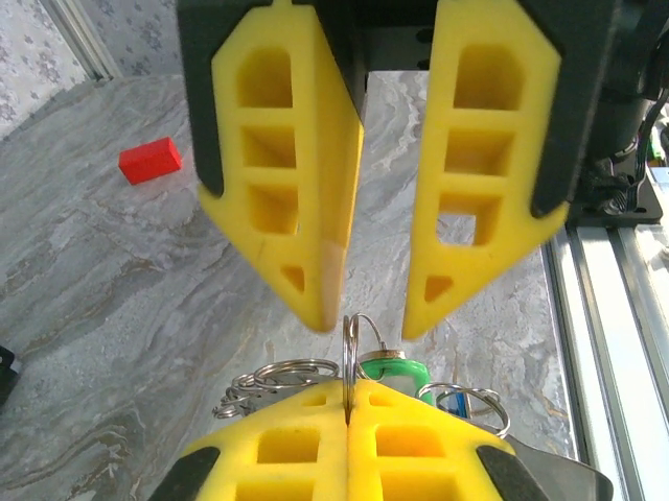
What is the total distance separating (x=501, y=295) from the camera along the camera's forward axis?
0.301 metres

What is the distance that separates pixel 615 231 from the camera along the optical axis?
32.4 cm

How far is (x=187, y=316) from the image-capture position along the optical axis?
1.098ft

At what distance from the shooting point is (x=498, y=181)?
69mm

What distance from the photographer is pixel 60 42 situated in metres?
0.707

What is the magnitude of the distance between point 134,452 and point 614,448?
293mm

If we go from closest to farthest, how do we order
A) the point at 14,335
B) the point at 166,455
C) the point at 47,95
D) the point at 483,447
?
the point at 483,447 → the point at 166,455 → the point at 14,335 → the point at 47,95

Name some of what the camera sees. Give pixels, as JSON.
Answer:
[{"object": "green key", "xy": [396, 367]}, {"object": "metal ring", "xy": [345, 338]}]

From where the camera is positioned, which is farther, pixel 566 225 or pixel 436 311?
pixel 566 225

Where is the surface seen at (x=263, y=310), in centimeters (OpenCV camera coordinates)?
(-6.0, 4.7, 32.6)

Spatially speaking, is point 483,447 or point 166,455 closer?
point 483,447

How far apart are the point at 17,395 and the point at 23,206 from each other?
26.9 centimetres

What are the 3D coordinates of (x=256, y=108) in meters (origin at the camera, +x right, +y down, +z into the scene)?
(-0.016, -0.028, 0.080)

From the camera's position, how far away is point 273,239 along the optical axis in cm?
8.1

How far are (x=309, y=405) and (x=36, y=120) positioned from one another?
2.502 ft

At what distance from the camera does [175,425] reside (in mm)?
276

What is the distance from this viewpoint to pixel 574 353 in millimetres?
265

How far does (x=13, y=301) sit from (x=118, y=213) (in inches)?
4.97
